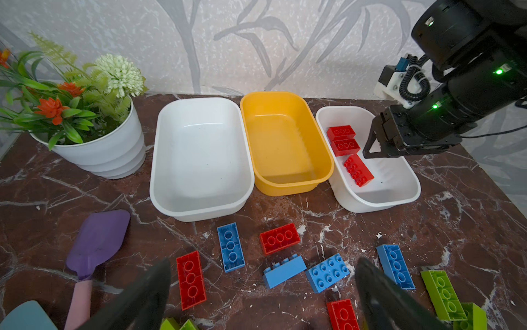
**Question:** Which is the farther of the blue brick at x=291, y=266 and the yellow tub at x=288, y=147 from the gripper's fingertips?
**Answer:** the yellow tub

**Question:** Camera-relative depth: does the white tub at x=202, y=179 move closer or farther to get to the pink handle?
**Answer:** closer

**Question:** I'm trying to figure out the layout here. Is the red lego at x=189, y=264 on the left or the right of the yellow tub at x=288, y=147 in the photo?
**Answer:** left

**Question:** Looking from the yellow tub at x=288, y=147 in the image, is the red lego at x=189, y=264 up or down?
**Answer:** down

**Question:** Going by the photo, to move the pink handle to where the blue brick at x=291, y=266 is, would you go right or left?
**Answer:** right

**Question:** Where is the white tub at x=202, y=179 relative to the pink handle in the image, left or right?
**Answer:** right

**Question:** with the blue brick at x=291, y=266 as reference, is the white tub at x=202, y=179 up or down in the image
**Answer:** up

